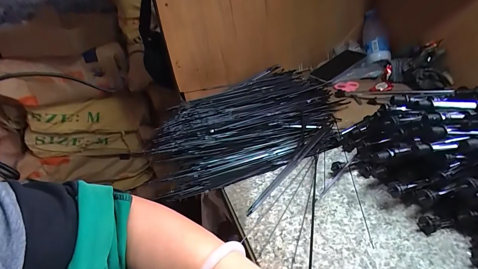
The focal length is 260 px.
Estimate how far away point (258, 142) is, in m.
0.52
